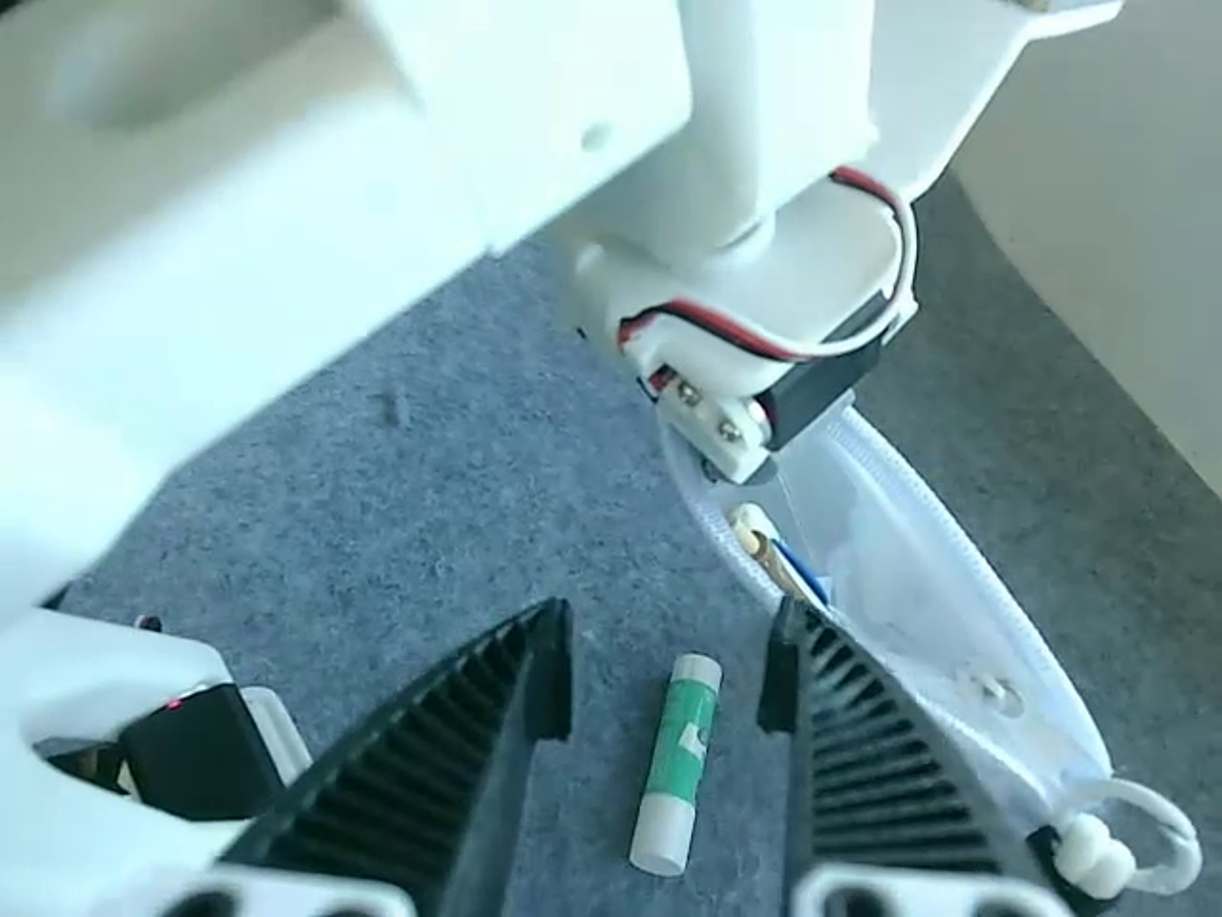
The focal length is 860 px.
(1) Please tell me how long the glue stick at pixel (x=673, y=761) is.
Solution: 8.2 centimetres
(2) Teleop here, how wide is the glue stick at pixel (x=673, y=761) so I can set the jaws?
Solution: 1.9 centimetres
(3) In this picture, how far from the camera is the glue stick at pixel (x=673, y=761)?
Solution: 31.8 centimetres
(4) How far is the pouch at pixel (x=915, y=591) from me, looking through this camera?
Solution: 18.5 centimetres
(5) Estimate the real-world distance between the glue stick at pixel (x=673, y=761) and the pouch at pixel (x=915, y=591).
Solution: 16.3 centimetres
